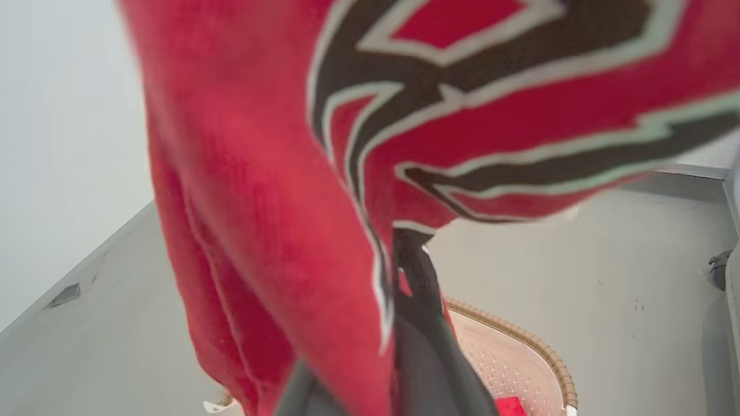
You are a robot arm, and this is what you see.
Question: In this picture, how far from the camera is the basket seen at (551,381)?
Answer: 15 inches.

Question: what is distance between point (486,321) and the basket seen at (551,381)
Answer: 3 inches.

Question: From this vantage point, how far off is point (486,321)?
Answer: 17 inches.

Question: Not the pixel distance, the real one: how far is point (679,220) from point (47,53)?
Answer: 39 inches.

Question: Between point (675,386) and point (80,13), which is at greater depth?
Answer: Point (80,13).

